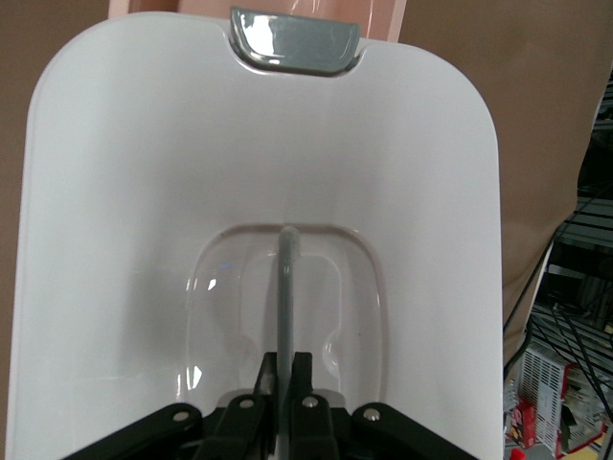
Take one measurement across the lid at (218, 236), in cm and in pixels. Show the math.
Physical size ≈ 21.9 cm
Edges: (19, 236), (499, 236)
Size in the image = 499 - 19 = 480 px
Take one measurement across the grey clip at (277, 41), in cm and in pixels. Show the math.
Physical size ≈ 5.9 cm
Edges: (230, 35), (356, 52)
Size in the image = √((356 - 230)² + (52 - 35)²) = 127 px
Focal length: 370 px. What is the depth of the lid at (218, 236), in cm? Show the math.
Distance from the camera = focal length · physical size / size in the image = 370 · 21.9 / 480 = 16.9 cm
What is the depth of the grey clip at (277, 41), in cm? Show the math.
Distance from the camera = focal length · physical size / size in the image = 370 · 5.9 / 127 = 17.2 cm
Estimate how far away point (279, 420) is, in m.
0.131
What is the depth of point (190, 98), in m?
0.168
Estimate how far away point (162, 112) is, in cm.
16.6
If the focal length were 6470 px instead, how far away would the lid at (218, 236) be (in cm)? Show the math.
Distance from the camera = focal length · physical size / size in the image = 6470 · 21.9 / 480 = 295.2 cm
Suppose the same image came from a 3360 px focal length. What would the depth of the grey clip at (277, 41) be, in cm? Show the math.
Distance from the camera = focal length · physical size / size in the image = 3360 · 5.9 / 127 = 156.1 cm
